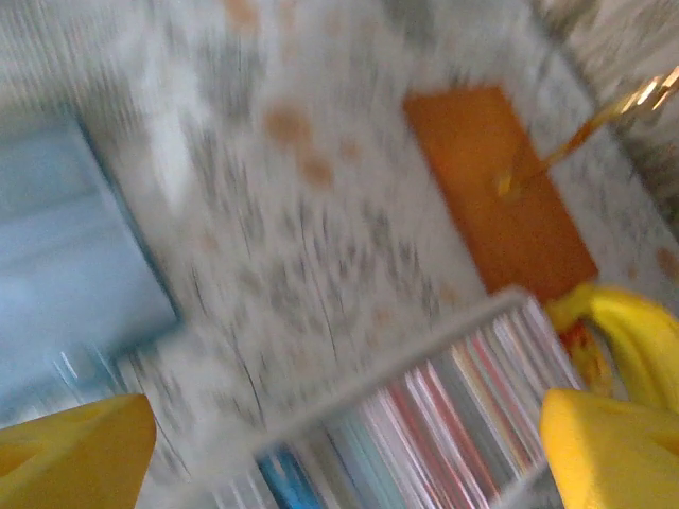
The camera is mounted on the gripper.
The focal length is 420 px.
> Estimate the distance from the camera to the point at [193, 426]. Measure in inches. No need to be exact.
Approximately 9 in.
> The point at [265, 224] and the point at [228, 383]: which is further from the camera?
The point at [265, 224].
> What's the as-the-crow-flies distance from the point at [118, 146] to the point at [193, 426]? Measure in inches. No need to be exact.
Approximately 7 in.
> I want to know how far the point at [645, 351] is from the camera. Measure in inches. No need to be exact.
Approximately 13 in.
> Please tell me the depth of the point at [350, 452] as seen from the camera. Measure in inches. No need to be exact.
Approximately 8 in.
